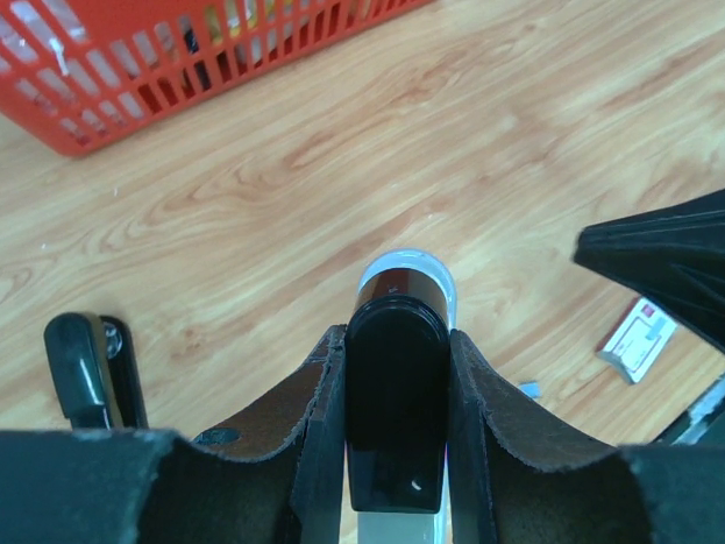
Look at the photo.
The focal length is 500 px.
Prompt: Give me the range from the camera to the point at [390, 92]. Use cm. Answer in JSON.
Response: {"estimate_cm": 45.9}

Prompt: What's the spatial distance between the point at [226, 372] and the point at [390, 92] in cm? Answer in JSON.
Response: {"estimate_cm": 28.0}

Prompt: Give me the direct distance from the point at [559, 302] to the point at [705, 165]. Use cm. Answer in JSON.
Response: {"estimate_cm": 22.2}

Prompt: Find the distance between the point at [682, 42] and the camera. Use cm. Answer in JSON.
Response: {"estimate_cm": 51.0}

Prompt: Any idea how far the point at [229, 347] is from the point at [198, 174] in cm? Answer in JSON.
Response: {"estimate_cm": 14.5}

